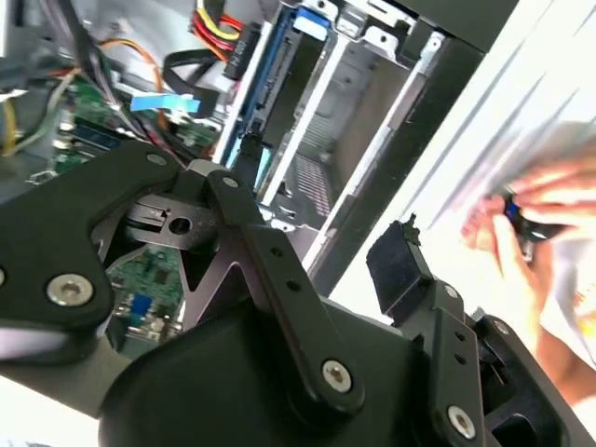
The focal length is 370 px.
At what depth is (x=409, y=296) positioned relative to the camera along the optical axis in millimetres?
120

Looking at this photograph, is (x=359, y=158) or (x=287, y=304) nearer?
(x=287, y=304)

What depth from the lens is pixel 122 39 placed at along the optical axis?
30.5cm

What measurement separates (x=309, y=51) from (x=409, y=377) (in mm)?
170

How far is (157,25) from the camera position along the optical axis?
12.57 inches

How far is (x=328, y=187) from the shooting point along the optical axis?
320 millimetres

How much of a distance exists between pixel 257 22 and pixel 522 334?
46.0 centimetres

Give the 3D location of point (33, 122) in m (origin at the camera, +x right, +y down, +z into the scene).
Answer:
(-0.246, -0.093, 0.341)

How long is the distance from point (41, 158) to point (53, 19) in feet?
0.64

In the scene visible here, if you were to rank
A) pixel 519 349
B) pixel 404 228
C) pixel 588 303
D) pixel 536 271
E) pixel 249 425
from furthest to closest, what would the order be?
pixel 588 303 → pixel 536 271 → pixel 404 228 → pixel 519 349 → pixel 249 425

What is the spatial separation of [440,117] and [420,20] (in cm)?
4.8

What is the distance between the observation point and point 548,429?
0.09 metres

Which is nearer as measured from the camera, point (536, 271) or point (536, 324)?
point (536, 271)

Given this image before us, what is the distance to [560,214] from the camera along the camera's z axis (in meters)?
0.35

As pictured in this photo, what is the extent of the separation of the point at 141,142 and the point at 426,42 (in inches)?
5.79

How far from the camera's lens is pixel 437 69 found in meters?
0.18

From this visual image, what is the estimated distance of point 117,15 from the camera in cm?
31.4

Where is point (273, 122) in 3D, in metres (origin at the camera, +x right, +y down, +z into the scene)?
(-0.013, -0.057, 0.213)

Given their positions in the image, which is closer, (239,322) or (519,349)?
(239,322)

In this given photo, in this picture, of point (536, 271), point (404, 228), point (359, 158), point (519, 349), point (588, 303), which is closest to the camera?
point (519, 349)

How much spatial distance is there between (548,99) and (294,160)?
0.856 ft

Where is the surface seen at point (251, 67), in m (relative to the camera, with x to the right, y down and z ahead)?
(-0.025, -0.085, 0.204)

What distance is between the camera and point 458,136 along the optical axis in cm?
37.8
